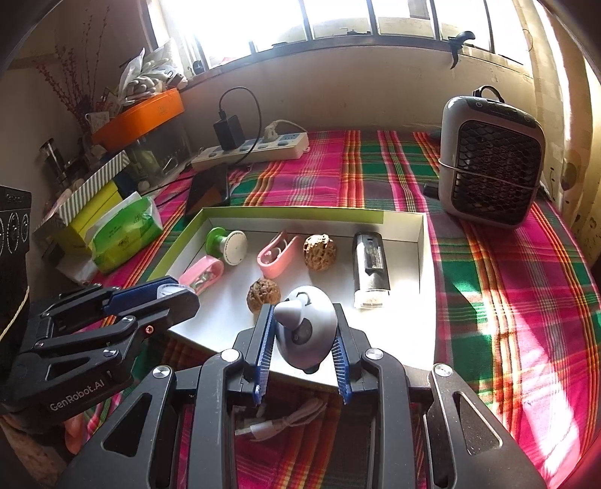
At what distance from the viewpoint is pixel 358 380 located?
0.070 meters

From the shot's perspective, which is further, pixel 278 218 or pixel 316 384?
pixel 278 218

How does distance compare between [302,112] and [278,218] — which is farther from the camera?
[302,112]

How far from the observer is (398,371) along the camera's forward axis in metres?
0.067

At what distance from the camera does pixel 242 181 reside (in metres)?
0.363

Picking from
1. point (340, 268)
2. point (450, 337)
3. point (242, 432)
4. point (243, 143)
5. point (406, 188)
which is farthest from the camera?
point (243, 143)

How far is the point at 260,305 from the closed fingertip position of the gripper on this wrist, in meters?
0.050

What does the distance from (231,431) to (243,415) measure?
100mm

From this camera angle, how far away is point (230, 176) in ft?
1.278

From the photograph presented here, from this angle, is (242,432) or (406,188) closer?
(242,432)

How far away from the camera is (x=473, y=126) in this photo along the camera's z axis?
0.447 ft

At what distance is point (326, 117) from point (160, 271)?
46.4cm

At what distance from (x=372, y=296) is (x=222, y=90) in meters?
0.586

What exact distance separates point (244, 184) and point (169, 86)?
1.306ft

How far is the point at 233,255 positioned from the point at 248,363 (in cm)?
15.5

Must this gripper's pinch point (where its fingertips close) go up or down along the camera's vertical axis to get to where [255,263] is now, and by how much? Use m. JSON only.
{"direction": "up", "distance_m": 0.026}

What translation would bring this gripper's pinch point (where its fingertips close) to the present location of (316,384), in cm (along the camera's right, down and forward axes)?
(0.9, 3.6, -1.6)

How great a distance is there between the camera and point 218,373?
6.8cm

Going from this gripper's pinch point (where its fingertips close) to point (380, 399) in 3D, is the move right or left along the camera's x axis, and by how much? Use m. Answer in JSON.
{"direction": "right", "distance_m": 0.023}

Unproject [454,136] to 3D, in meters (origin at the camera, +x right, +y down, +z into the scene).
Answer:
(0.141, -0.106, 0.156)

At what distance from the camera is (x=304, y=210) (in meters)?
0.217

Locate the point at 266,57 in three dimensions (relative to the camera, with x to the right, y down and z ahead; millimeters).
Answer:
(-75, -440, 382)

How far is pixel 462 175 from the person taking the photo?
17.3 centimetres

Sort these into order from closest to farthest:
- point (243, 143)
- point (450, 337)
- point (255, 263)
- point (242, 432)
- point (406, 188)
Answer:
1. point (242, 432)
2. point (450, 337)
3. point (255, 263)
4. point (406, 188)
5. point (243, 143)

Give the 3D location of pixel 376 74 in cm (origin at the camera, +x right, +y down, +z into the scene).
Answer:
(16.2, -37.2, 35.9)

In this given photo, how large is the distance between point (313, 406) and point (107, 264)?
13.59 inches

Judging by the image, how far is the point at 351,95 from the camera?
0.410 meters
